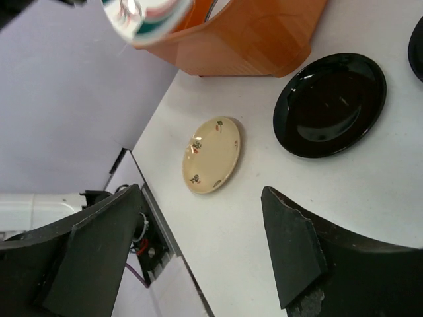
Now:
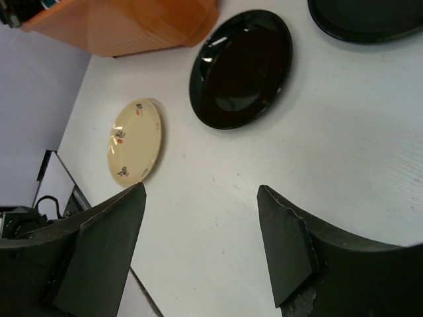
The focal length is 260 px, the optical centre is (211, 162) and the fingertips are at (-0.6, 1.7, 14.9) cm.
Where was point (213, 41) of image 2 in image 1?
[305, 76]
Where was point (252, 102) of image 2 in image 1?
[336, 137]
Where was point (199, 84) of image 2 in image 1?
[284, 112]
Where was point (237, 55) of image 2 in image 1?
[326, 91]
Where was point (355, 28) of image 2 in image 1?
out of view
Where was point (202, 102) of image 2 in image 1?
[285, 129]
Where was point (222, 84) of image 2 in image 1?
[307, 115]
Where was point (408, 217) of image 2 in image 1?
out of view
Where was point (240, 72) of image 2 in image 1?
[327, 107]
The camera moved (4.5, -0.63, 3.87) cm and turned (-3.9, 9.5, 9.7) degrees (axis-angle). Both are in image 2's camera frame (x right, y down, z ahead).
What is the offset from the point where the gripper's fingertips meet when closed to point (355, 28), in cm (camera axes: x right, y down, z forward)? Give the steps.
Same point in image 1: out of view, so can't triangulate
Depth ≈ 23.7 cm
Right of the camera ≈ 13.3 cm
Down from the camera ≈ -12.4 cm
From the fingertips = (right, down, depth) − fingertips = (13.3, -12.4, 23.7) − (-0.6, 1.7, 14.9) = (13.9, -14.1, 8.8) cm
Between the fingers? no
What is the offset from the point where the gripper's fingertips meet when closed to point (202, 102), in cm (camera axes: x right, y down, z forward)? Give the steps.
Same point in image 1: (285, 129)
Lens distortion: small
With the camera's turn undone = (285, 129) rotated by (3.9, -9.5, -9.7) degrees = (233, 104)
Parallax in x = 233 − 202 = 31 px
Pixels from centre = 233 − 211 = 22 px
Depth = (focal length × move right − pixels from centre × move ahead) ÷ parallax = (260 × 4.5 − 22 × 3.87) ÷ 31 = (1170 − 85.14) ÷ 31 = 1084.86 ÷ 31 = 35.0 cm
Right of the camera = (x − centre x) × depth ÷ focal length = (202 − 211) × 35.0 ÷ 260 = -1.2 cm
Down from the camera = (y − centre y) × depth ÷ focal length = (102 − 162) × 35.0 ÷ 260 = -8.1 cm
From the fingertips = (right, down, depth) − fingertips = (-1.2, -8.1, 35.0) − (-0.6, 1.7, 14.9) = (-0.6, -9.8, 20.1) cm
Between the fingers? no
